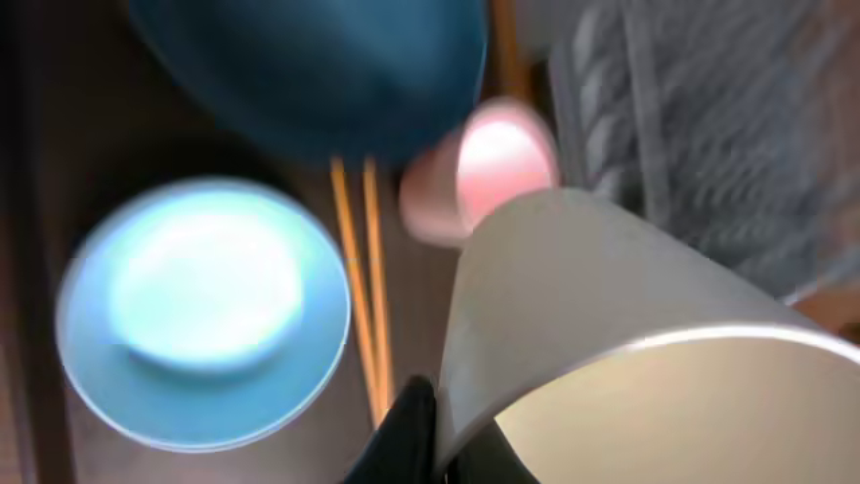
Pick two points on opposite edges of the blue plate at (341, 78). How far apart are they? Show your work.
True size ~ 16.0 cm
Edge pixels: (180, 83), (480, 83)
Size in the image = 480 - 180 = 300 px
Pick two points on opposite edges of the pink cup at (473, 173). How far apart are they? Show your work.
True size ~ 10.8 cm
Edge pixels: (403, 217), (546, 128)
Size in the image = sqrt((546 - 403)**2 + (217 - 128)**2) = 168 px
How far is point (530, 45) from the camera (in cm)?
36.0
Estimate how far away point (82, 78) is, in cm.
20.8
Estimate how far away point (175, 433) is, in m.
0.190
